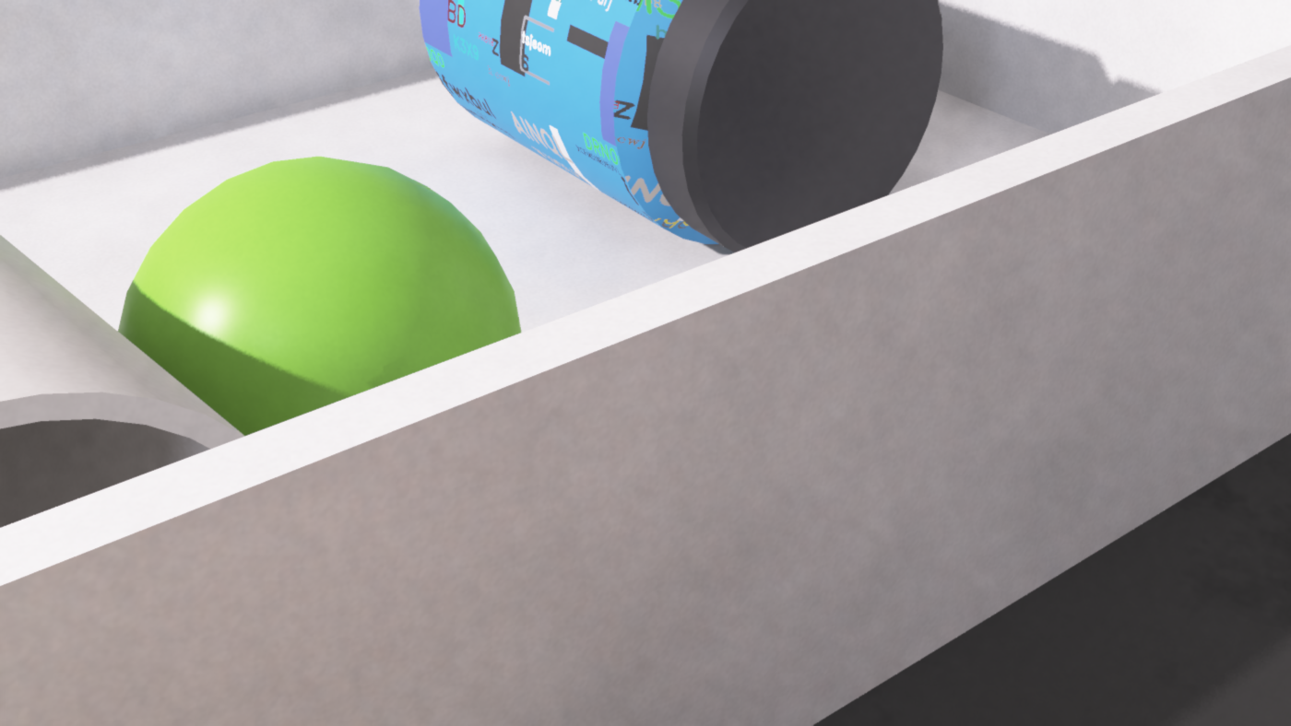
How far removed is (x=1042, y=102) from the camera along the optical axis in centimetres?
36.5

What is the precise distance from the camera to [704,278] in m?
0.15

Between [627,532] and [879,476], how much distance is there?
41mm

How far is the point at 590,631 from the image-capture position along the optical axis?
0.16 m

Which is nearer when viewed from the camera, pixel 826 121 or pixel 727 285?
pixel 727 285

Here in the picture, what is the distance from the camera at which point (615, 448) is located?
0.15 meters

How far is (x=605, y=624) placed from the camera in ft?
0.53

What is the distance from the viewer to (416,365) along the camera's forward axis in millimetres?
198

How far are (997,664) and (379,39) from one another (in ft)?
0.86

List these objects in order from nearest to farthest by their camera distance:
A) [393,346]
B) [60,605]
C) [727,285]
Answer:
[60,605] < [727,285] < [393,346]

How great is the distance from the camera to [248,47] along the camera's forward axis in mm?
375

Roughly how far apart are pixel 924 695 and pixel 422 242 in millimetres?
97

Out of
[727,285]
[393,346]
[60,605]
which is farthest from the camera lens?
[393,346]

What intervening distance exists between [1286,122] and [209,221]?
0.512 feet

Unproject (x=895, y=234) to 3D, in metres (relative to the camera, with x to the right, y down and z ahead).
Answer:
(0.029, -0.015, 0.164)

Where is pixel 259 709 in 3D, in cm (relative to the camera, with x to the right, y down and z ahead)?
(-3.7, 3.3, 13.6)

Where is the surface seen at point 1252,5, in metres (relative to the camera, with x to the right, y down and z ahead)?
(0.132, -0.078, 0.310)

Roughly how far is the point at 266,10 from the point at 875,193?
0.17m

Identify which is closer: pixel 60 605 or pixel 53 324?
pixel 60 605

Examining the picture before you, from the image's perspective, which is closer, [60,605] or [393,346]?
[60,605]

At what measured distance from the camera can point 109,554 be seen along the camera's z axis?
119 mm

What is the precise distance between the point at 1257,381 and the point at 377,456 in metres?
0.17

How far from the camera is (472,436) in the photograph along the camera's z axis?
0.452 feet
